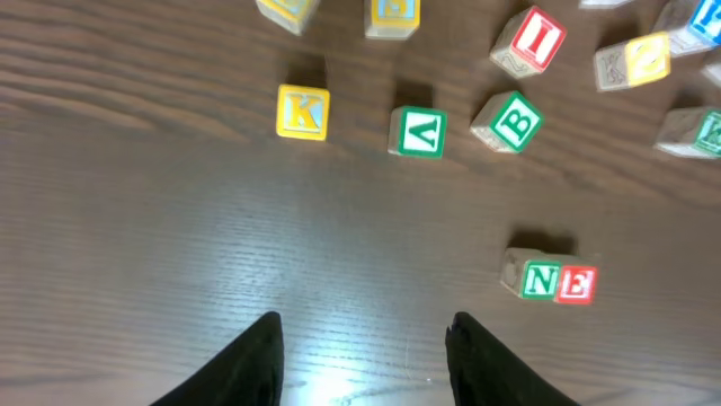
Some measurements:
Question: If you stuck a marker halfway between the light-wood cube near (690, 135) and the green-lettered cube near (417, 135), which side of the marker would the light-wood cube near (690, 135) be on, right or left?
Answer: Right

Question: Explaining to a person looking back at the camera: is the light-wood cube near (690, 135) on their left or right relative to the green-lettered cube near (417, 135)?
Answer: Left

